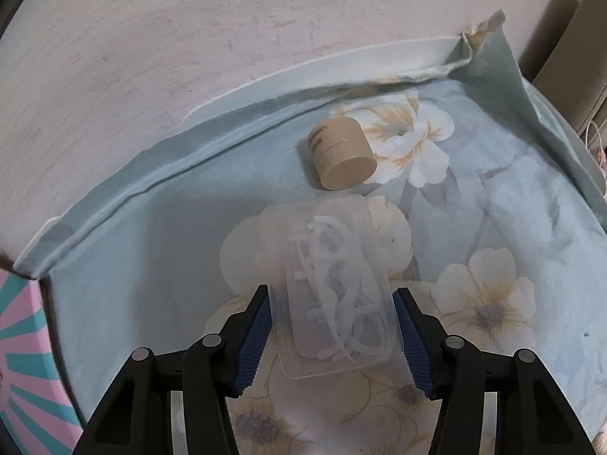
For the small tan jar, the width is 3.5 cm.
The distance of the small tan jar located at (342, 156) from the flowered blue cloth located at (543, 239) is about 15.8 cm.
